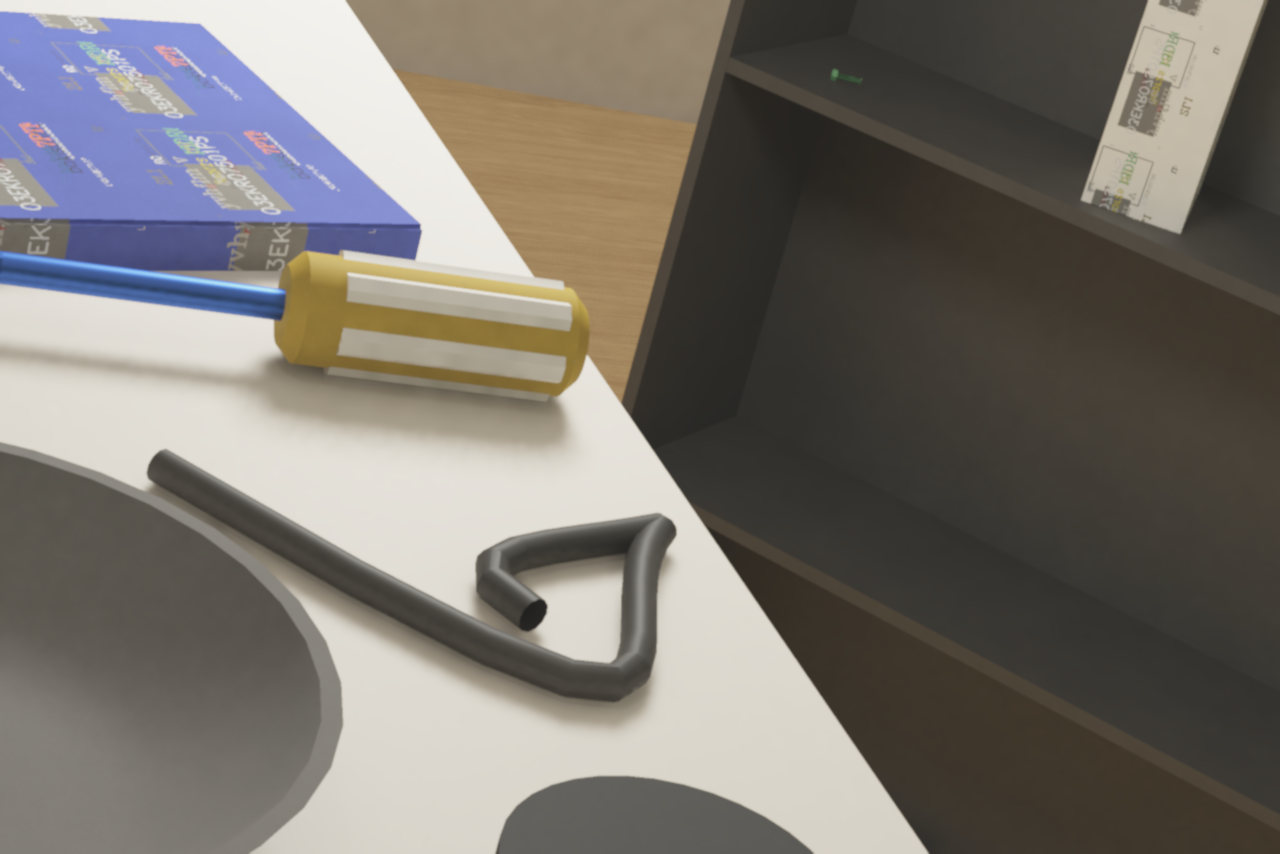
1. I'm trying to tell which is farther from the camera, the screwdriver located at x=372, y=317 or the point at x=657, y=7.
The point at x=657, y=7
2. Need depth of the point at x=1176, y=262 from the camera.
1505 mm
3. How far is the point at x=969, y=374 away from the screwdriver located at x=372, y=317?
1304 mm
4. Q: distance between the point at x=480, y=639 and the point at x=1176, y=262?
1147 mm
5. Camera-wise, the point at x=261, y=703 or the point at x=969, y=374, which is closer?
The point at x=261, y=703
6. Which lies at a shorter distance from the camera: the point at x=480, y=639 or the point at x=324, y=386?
The point at x=480, y=639
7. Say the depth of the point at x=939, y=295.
1767 mm
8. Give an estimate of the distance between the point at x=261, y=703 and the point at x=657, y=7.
3116 mm
